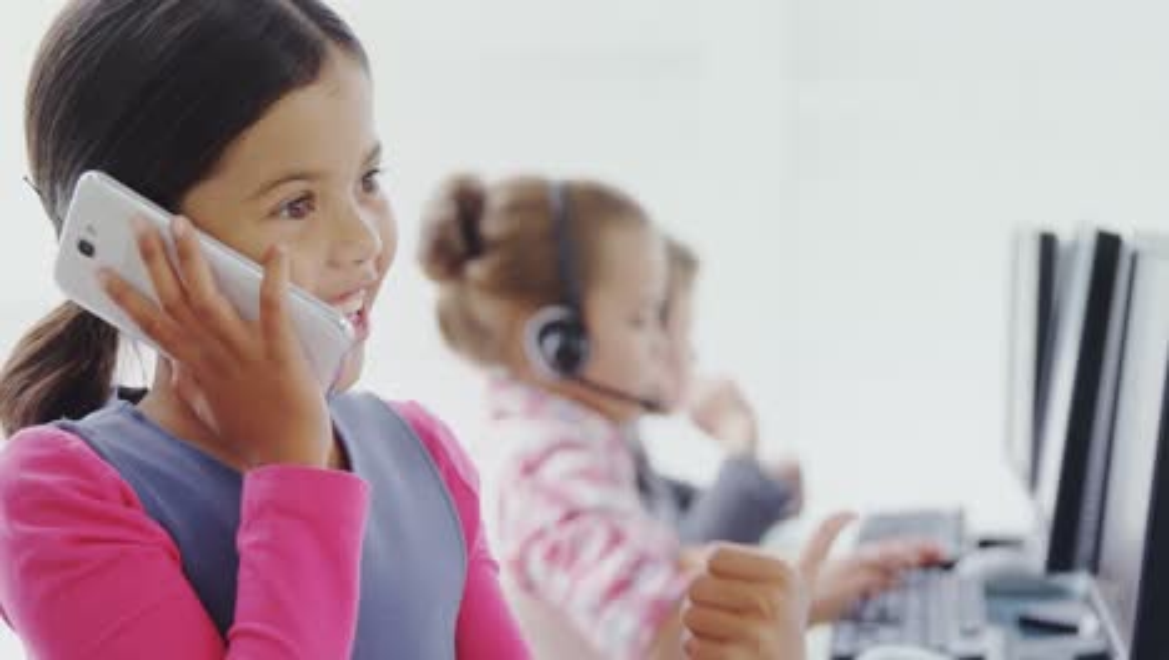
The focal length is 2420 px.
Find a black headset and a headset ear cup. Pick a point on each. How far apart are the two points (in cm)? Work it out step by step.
Black headset: pixel (568, 316), depth ≈ 207.4 cm
Headset ear cup: pixel (558, 343), depth ≈ 206.1 cm
Offset across the image ≈ 2.5 cm
Depth offset = 207.4 − 206.1 = 1.3 cm
Total distance = √(offset across the image² + depth offset²) = √(2.5² + 1.3²) = 2.8 cm
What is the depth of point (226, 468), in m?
1.352
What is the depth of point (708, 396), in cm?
245.4
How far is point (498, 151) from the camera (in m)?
2.587
